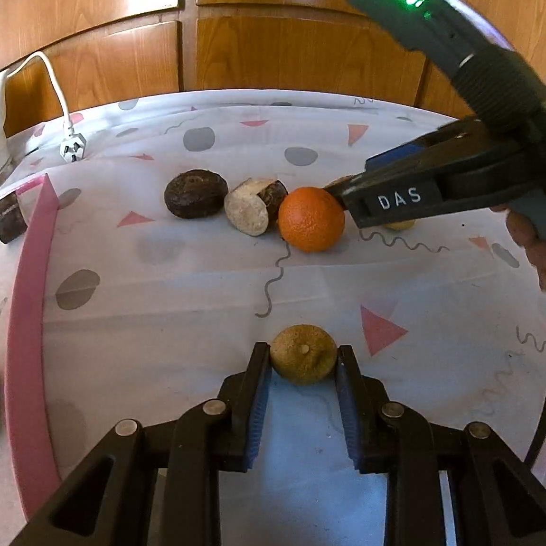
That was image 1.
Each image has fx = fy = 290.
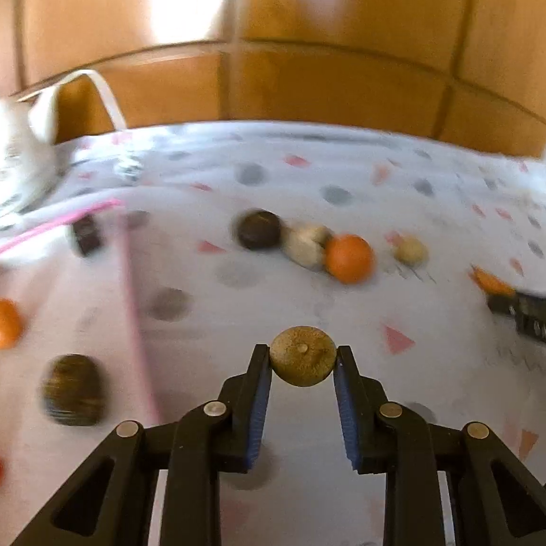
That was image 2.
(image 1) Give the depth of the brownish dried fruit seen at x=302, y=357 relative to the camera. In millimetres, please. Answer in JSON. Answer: {"answer_mm": 105}
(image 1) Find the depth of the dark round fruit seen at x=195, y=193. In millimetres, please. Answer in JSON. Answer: {"answer_mm": 170}
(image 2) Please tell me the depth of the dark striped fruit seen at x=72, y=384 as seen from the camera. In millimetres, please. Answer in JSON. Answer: {"answer_mm": 114}
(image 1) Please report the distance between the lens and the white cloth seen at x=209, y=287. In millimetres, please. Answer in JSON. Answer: {"answer_mm": 142}
